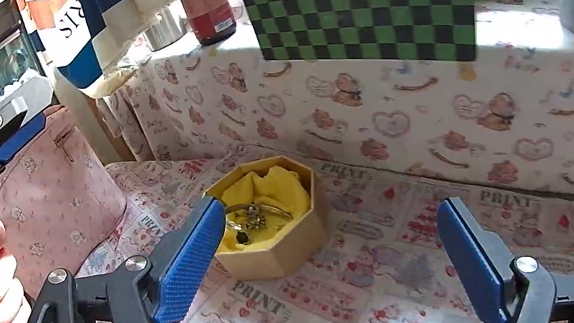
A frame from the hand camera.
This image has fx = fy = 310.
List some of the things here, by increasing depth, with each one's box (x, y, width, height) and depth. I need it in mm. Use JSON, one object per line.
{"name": "silver bracelet", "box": [225, 203, 68, 42], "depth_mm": 281}
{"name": "yellow cloth", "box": [220, 166, 90, 85], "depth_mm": 294}

